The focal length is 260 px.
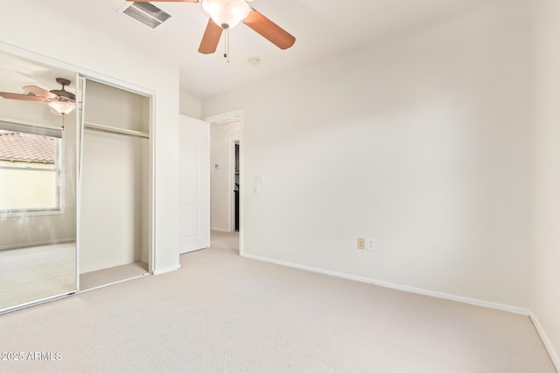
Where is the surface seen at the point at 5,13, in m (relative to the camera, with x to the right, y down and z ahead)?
(-2.16, -1.36, 2.07)

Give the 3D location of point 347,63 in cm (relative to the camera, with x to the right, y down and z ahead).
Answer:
(77, -140, 298)

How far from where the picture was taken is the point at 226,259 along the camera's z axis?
3713 mm

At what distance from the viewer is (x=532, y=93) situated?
2072 mm

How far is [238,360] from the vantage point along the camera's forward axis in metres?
1.54

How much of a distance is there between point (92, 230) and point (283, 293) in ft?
7.96

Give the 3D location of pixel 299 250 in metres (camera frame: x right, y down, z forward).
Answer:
(0.25, 0.82, 3.36)

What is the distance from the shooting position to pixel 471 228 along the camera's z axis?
90.7 inches

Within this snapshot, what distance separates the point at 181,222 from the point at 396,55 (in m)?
3.57

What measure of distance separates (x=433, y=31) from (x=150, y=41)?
9.29ft

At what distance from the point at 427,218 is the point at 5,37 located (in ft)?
12.7

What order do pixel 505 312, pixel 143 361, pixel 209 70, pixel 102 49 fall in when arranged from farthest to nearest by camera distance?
1. pixel 209 70
2. pixel 102 49
3. pixel 505 312
4. pixel 143 361

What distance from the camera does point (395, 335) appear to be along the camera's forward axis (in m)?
1.79

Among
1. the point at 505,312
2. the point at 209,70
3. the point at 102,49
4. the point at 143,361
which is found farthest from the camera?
the point at 209,70

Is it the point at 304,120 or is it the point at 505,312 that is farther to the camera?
the point at 304,120

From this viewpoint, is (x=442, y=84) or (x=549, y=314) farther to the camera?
(x=442, y=84)

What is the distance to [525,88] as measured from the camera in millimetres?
2107

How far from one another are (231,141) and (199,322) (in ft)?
15.7

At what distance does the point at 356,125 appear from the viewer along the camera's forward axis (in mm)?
2906

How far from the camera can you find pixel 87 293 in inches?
99.8

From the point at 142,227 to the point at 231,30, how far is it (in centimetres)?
273

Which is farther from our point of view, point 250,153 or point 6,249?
point 250,153

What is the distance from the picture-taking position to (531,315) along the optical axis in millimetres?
2051
